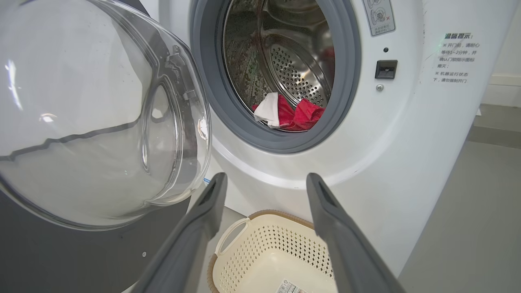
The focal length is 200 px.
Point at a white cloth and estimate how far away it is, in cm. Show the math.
Pixel: (266, 111)
Endpoints: (254, 111), (278, 110)
Apparent span = √((278 - 254)² + (111 - 110)²) = 24 px
Actual span ≈ 6.2 cm
Depth = focal length × actual span / apparent span = 200 × 6.2 / 24 = 51.7 cm
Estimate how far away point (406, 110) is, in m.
0.244
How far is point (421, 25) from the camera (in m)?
0.195
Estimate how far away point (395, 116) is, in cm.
26.5
